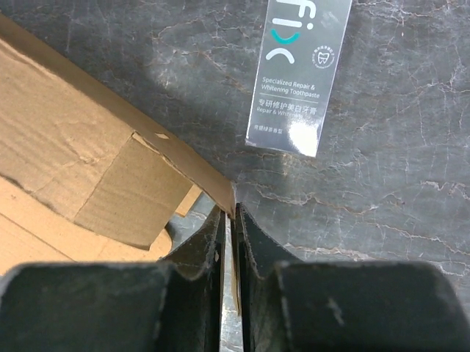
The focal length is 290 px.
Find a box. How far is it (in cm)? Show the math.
Location: (304, 29)
Opposite edges: (259, 65), (333, 78)
Span in pixels = √((333 - 259)² + (78 - 65)²) = 75 px
Real span ≈ 4.1 cm
Depth = focal length · real span / span in pixels = 290 · 4.1 / 75 = 15.9 cm
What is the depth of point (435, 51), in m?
0.183
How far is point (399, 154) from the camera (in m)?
0.200
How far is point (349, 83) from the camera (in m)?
0.192
